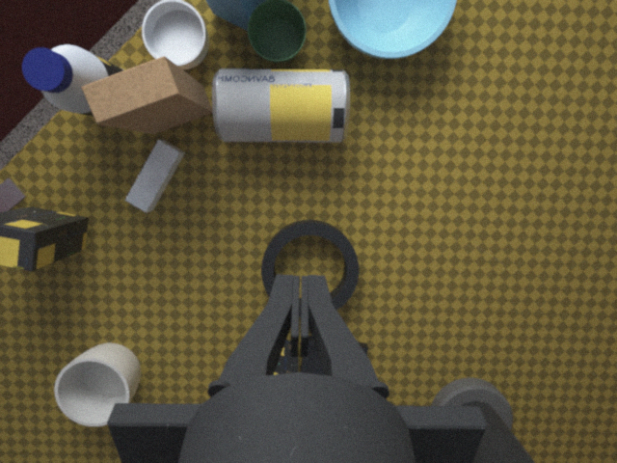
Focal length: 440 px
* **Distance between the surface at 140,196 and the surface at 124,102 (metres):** 0.138
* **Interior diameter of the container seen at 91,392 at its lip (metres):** 0.068
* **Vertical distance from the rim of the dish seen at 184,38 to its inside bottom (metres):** 0.021
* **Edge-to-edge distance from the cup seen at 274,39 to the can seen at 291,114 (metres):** 0.007
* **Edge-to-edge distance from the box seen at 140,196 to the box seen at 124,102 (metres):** 0.009
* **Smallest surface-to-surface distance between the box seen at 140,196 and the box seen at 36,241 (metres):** 0.051
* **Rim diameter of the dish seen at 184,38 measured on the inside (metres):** 0.055
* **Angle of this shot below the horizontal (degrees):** 80
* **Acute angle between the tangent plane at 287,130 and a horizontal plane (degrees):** 47
